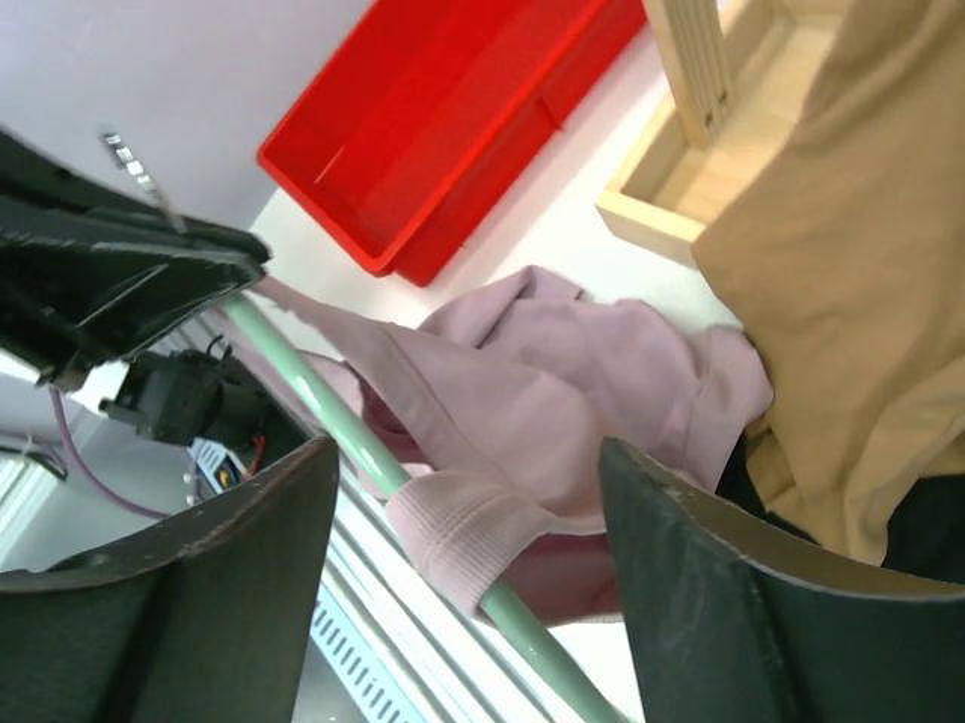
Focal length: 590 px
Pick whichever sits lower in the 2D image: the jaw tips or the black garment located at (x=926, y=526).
The black garment located at (x=926, y=526)

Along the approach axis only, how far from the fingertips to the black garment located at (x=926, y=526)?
58 mm

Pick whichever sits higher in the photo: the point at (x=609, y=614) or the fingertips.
The fingertips

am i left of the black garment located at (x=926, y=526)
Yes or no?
Yes

